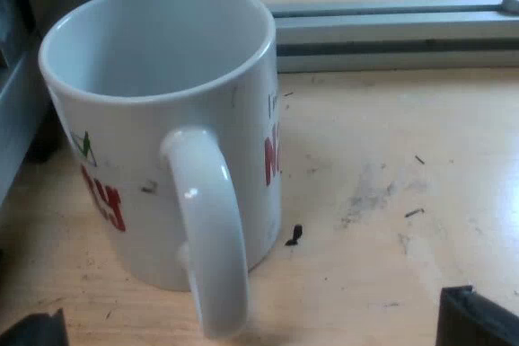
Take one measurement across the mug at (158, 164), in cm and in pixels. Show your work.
Real size: about 7.7 cm
Edge pixels: (82, 166), (279, 162)
Apparent size = sqrt((279 - 82)^2 + (166 - 162)^2) = 197 px
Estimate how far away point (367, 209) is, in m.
0.259
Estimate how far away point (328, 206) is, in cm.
26.2
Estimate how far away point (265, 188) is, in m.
0.217
